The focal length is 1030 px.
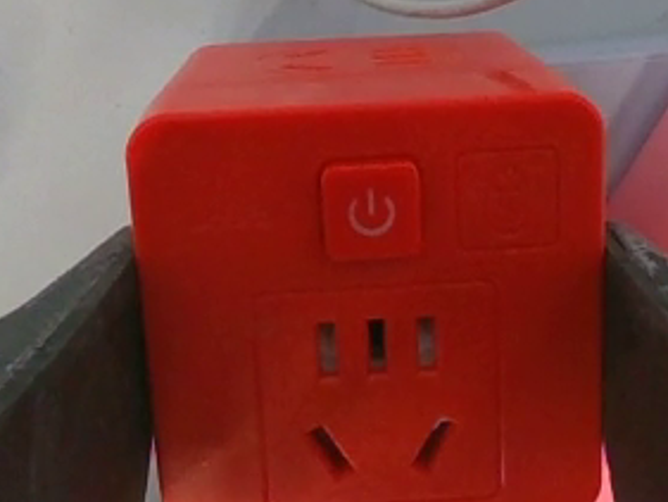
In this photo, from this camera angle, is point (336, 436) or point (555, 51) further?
point (555, 51)

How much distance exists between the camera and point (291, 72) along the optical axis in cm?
14.0

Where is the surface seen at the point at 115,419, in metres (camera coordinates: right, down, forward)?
(-0.024, 0.018, 0.115)

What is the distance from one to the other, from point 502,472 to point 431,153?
0.137 feet

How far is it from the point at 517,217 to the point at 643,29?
0.104m

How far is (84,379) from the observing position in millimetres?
103

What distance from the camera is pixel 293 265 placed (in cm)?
12.1

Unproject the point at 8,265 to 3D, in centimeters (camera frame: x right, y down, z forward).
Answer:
(-6.7, 0.2, 21.7)

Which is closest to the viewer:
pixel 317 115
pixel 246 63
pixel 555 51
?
pixel 317 115

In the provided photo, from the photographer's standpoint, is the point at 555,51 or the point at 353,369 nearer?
the point at 353,369

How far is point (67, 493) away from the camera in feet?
0.323

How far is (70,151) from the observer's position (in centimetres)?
21.0

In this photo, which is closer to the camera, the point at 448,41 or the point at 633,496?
the point at 633,496

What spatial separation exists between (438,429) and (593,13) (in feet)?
0.361

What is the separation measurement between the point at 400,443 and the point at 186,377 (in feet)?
0.089

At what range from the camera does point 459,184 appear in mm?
117

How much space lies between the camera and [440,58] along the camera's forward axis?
143 millimetres

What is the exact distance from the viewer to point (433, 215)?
11.9 cm

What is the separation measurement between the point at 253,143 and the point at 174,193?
1.1cm

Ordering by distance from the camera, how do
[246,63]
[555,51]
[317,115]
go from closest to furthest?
[317,115]
[246,63]
[555,51]

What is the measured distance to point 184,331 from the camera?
12.4 centimetres

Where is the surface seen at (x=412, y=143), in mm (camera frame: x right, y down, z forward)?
(9, -12, 116)

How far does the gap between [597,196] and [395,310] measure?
0.027 metres
